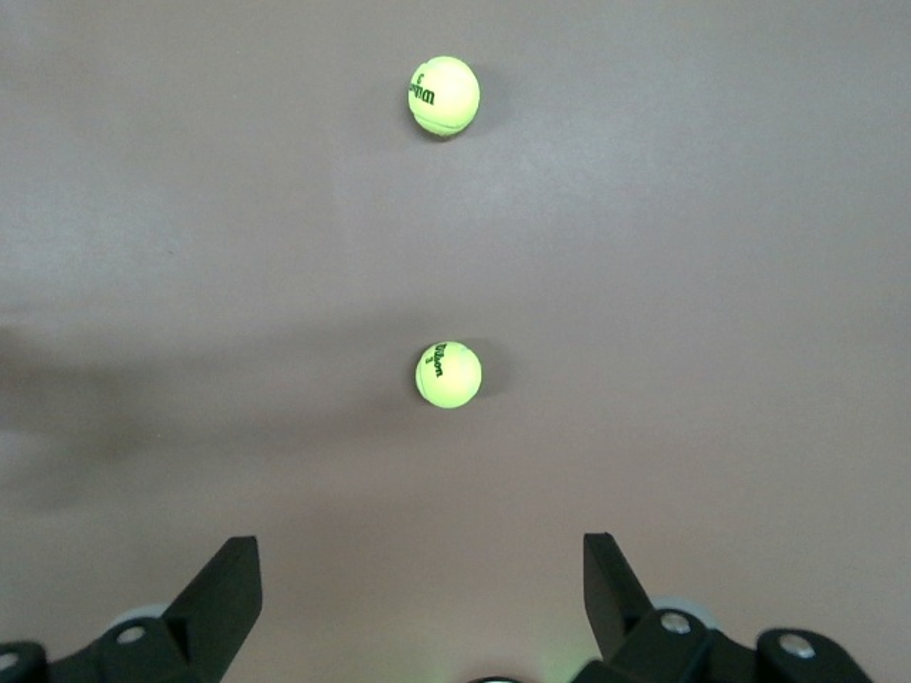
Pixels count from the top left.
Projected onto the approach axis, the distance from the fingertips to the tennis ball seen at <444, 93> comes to 37 cm.
